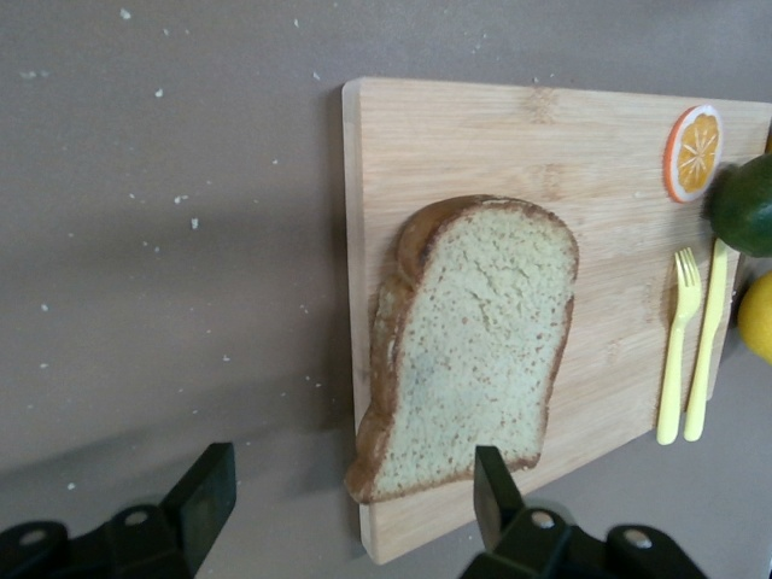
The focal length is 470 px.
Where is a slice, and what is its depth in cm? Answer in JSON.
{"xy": [695, 141], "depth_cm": 28.3}
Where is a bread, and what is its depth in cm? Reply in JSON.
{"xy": [473, 322], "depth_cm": 21.1}
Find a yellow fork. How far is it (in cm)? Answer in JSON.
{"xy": [690, 286], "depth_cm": 31.0}
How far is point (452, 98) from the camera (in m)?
0.198
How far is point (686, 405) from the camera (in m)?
0.376
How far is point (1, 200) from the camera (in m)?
0.144
